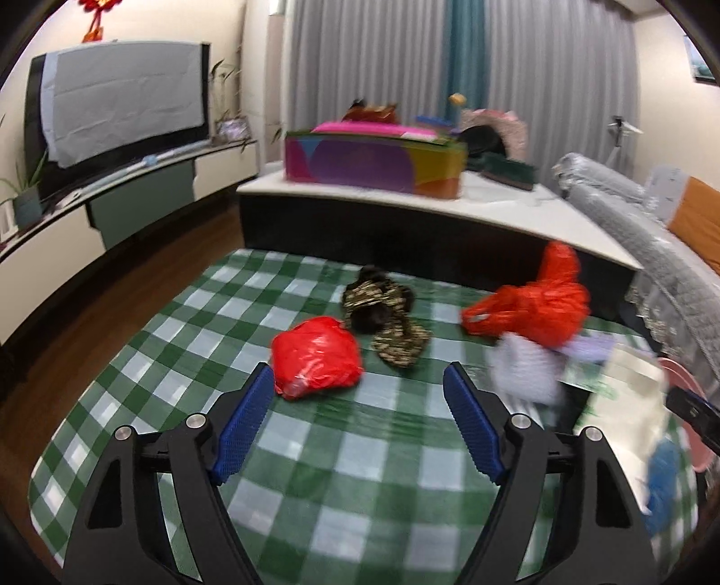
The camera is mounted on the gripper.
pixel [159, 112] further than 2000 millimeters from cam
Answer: no
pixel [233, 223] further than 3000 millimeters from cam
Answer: no
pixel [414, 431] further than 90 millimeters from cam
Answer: yes
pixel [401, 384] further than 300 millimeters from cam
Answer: no
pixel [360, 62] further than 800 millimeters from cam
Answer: yes
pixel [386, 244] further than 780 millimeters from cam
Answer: no
